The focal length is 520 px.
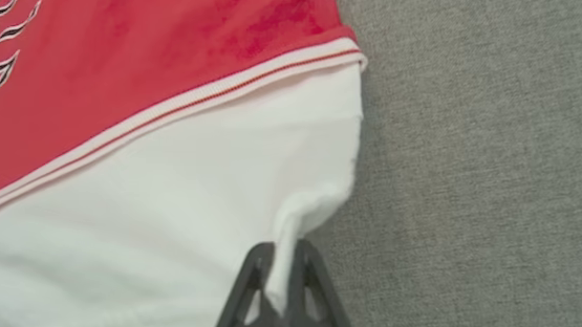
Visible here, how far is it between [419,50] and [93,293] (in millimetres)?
150

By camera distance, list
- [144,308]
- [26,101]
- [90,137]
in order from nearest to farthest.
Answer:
[144,308]
[90,137]
[26,101]

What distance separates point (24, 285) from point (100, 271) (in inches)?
1.16

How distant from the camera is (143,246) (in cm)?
15.9

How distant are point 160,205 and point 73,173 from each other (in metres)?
0.043

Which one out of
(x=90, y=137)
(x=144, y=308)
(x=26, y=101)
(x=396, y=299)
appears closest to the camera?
(x=144, y=308)

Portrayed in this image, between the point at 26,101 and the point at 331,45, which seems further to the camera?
the point at 26,101

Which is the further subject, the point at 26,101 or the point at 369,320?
the point at 26,101

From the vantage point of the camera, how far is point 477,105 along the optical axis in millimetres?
193

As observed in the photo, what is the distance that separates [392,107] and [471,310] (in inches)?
3.13

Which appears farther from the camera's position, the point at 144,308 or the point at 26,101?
the point at 26,101

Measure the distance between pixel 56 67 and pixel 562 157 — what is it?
0.213 metres

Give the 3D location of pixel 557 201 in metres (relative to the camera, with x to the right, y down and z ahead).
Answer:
(0.088, 0.013, 0.176)

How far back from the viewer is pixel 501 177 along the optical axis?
183mm

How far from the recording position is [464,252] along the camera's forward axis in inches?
7.05

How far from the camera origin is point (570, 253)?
0.171 metres

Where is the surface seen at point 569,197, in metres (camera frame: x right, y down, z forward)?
(0.092, 0.012, 0.175)

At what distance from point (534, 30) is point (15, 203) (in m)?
0.199

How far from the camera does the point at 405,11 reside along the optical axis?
0.217 meters

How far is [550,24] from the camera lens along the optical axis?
0.198m

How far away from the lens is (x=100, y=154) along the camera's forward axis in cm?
18.8

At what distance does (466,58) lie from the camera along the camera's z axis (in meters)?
0.202

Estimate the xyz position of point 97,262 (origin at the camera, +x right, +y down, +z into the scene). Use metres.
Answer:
(-0.062, 0.032, 0.161)
